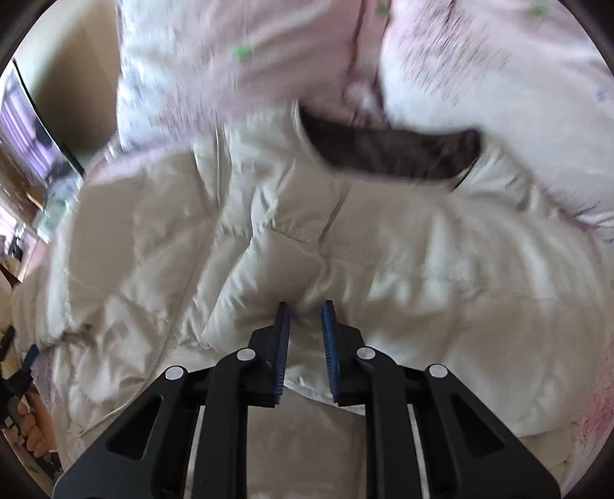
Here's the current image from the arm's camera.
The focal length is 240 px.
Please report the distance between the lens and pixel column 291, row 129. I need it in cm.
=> approx. 19.5 cm
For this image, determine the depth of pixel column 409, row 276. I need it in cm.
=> approx. 12.4 cm
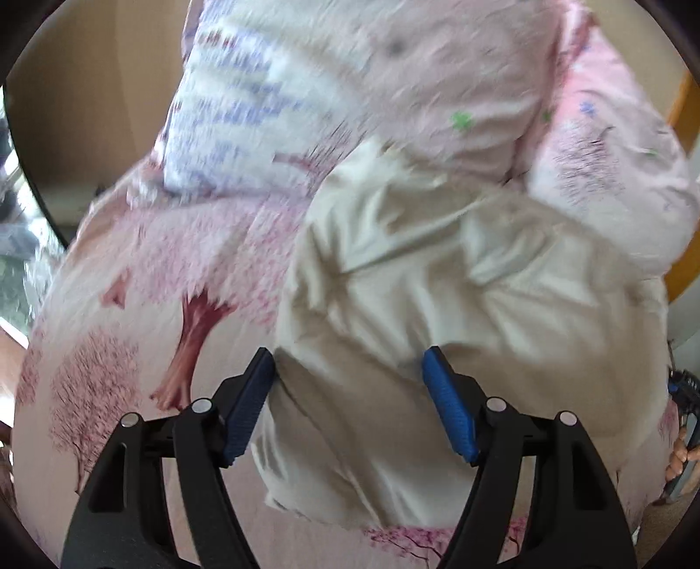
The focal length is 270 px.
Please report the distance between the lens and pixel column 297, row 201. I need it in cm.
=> approx. 26.2 cm
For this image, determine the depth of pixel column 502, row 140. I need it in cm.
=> approx. 22.8 cm
